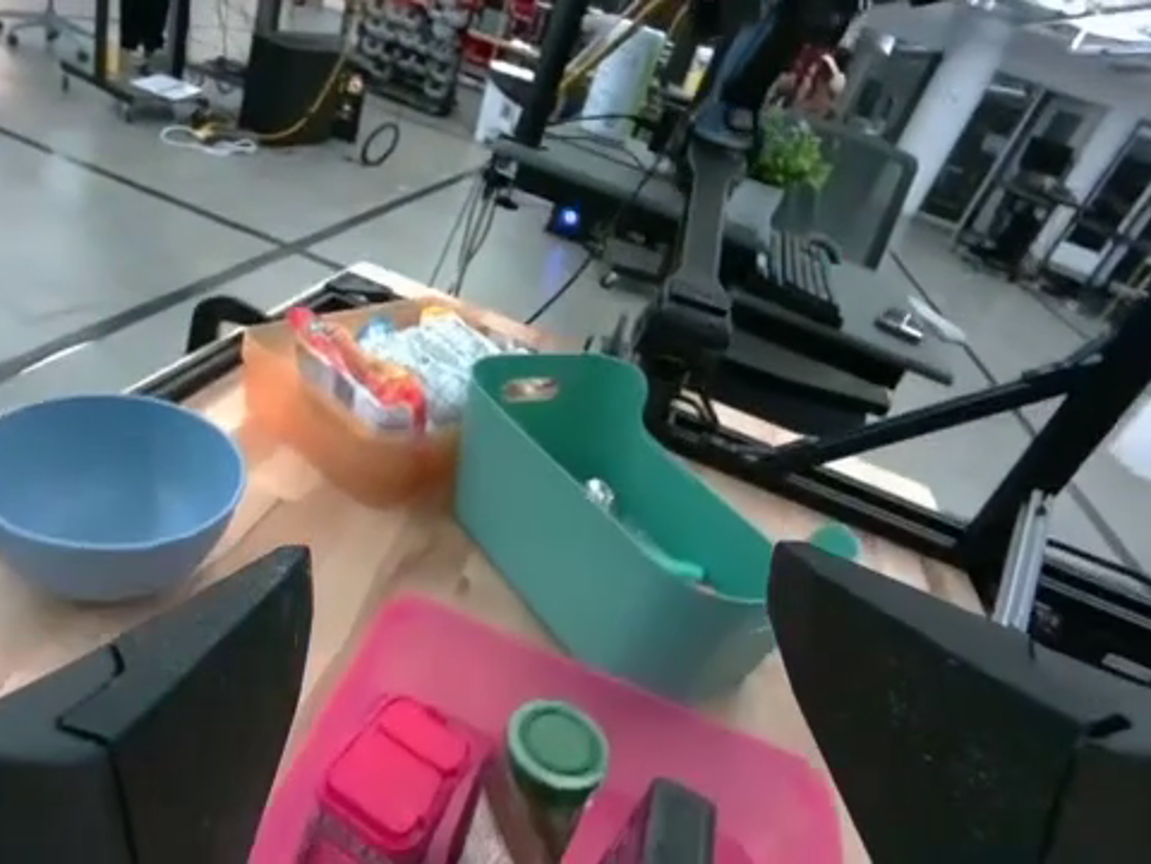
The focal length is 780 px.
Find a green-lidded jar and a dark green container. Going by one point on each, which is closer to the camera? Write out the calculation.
Green-lidded jar: pixel (557, 745), depth ≈ 31.8 cm
Dark green container: pixel (670, 634), depth ≈ 44.8 cm
Depths: 31.8 < 44.8
Closer to the camera: green-lidded jar
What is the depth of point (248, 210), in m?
3.65
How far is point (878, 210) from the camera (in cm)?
220.7
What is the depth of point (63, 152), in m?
3.61
